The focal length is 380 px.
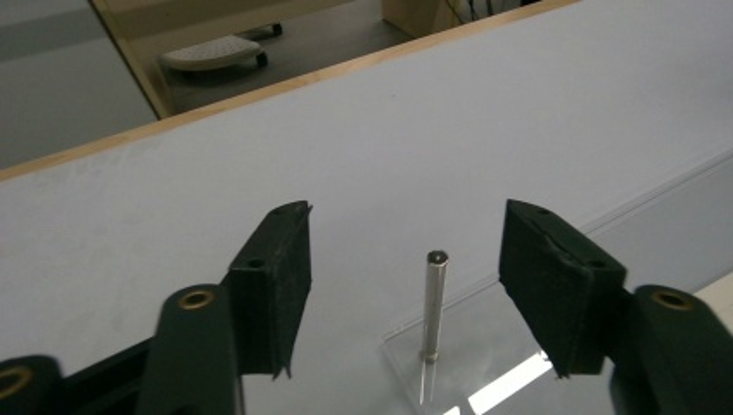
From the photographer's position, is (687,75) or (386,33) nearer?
(687,75)

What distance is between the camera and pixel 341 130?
0.887 feet

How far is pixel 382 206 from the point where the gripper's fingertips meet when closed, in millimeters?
102

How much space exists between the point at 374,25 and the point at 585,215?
6.342 feet

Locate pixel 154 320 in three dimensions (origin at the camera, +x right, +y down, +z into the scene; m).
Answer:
(-0.102, 0.054, 0.179)

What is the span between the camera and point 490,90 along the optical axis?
290mm

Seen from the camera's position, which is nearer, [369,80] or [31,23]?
[369,80]

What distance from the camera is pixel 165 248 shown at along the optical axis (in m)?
0.210

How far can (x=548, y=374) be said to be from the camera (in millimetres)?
146

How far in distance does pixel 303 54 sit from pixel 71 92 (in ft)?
3.119

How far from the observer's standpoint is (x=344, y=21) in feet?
6.431

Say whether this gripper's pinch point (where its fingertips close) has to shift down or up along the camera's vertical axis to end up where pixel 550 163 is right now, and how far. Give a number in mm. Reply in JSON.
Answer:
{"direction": "up", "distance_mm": 34}

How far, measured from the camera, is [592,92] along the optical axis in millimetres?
276

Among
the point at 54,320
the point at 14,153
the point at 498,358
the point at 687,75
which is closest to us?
the point at 498,358

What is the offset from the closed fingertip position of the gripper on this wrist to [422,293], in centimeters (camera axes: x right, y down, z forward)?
(1.6, 3.2, 6.2)

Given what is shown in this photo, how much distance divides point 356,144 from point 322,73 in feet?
0.492

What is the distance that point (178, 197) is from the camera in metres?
0.237

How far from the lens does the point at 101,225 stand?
0.226 m

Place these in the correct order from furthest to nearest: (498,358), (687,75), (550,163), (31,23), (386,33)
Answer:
(386,33), (31,23), (687,75), (550,163), (498,358)

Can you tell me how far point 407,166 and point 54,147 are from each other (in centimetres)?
128.7

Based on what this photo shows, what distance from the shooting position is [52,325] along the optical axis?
0.596 ft

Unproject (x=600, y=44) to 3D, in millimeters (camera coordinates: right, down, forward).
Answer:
(204, -143, 325)

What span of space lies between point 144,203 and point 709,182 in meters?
0.332

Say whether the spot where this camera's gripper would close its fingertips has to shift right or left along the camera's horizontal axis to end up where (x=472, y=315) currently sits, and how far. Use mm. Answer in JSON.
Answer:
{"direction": "right", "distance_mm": 37}

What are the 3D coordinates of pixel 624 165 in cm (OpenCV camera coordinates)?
(15.3, -2.5, 22.1)

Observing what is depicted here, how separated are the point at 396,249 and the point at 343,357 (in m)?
0.060

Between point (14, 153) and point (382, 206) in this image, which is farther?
point (14, 153)
